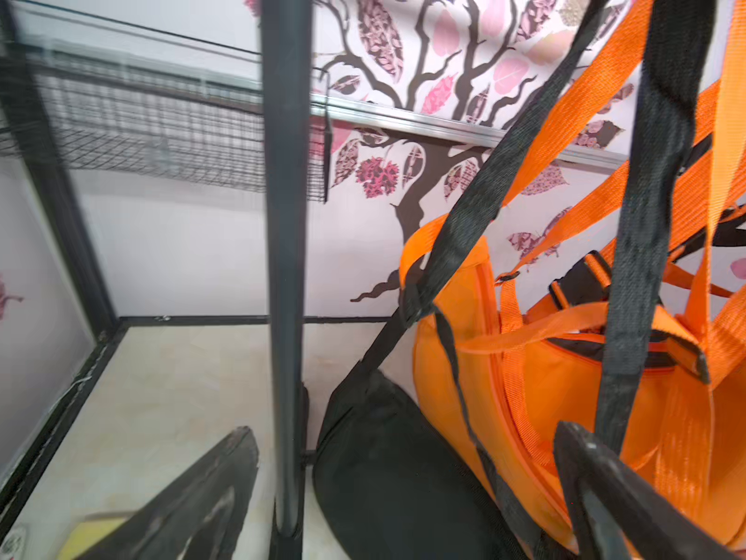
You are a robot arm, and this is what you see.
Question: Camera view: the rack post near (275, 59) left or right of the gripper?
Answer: left

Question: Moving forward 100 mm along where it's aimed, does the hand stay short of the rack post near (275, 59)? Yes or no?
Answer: no

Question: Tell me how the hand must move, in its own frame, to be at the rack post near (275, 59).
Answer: 47 mm to the left, then 101 mm up, then 75 mm forward

